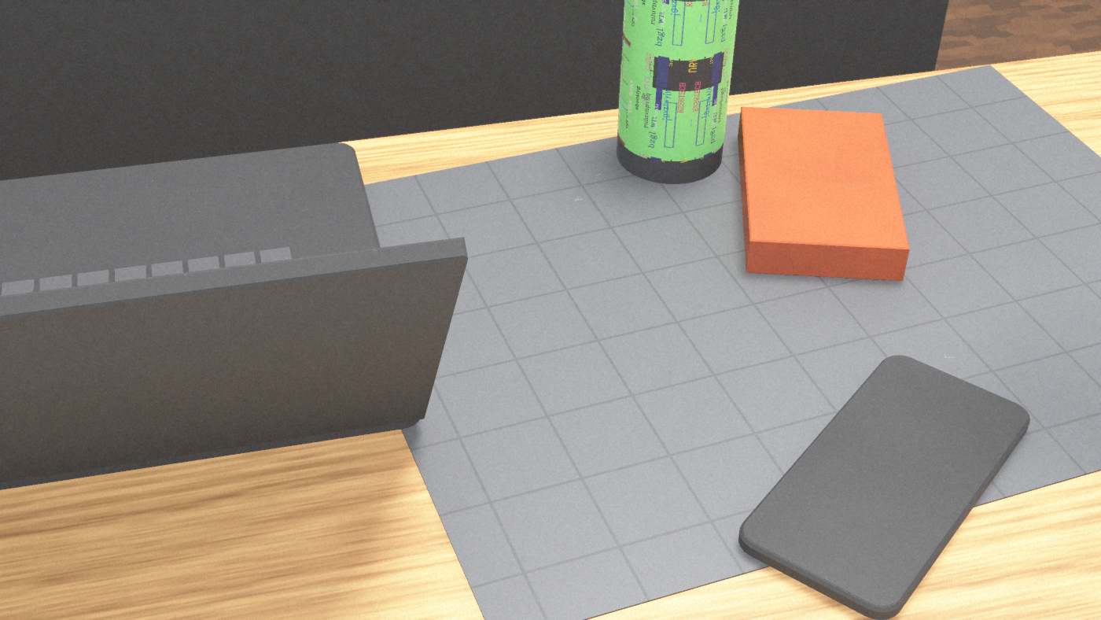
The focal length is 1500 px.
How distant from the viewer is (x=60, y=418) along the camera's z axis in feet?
1.975

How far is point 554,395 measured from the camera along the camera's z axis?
2.440ft

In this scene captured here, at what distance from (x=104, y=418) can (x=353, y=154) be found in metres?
0.313

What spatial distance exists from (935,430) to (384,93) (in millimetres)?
668

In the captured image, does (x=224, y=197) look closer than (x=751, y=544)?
No

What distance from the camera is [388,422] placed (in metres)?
0.711

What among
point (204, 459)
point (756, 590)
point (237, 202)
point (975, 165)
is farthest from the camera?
point (975, 165)

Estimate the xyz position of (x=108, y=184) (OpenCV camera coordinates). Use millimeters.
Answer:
(-252, -72, 858)

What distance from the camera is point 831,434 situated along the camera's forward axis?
71.3 centimetres

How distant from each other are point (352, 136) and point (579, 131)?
1.259 ft

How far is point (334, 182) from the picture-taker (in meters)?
0.864

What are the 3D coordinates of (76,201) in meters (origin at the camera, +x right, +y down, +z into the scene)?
(-0.266, -0.061, 0.844)

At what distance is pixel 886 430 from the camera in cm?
71.6

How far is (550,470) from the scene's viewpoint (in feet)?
2.305

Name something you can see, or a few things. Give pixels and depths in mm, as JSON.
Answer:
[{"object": "box", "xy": [819, 195], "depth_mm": 844}]

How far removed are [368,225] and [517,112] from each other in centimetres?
48.6

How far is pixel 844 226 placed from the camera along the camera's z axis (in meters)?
0.821

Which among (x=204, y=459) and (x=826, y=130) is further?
(x=826, y=130)
